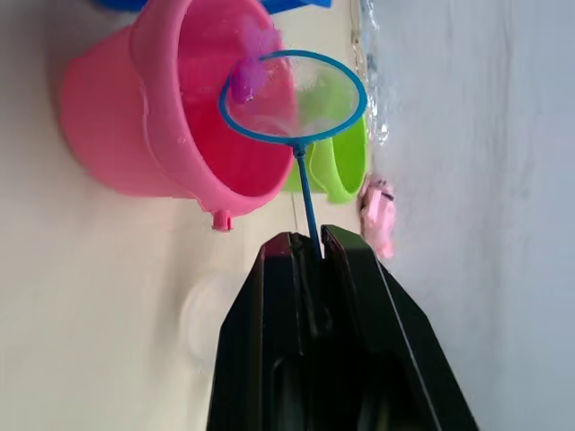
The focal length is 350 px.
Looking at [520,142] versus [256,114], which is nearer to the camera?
[256,114]

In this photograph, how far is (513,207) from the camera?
2.334ft

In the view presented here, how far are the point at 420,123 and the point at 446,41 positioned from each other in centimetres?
16.1

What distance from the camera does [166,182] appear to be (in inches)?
6.62

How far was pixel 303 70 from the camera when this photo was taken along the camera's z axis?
0.19 m

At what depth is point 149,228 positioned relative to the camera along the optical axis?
0.24 meters

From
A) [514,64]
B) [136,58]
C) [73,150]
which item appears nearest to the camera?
[136,58]

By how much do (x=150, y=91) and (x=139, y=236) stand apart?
4.99 inches

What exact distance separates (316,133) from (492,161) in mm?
676

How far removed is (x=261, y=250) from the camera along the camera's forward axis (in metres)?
0.08

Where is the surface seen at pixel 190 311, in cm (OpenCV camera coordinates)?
(-7.9, 7.9, 28.3)

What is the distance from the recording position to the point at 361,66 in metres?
0.69

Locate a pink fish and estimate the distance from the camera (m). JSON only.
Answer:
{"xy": [243, 86], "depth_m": 0.173}

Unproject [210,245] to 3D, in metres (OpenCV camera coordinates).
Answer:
(-0.067, 0.028, 0.304)

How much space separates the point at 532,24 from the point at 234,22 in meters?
0.68

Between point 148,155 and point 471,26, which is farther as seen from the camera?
point 471,26

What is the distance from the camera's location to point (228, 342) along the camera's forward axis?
6.3 centimetres

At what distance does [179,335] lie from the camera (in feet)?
0.90
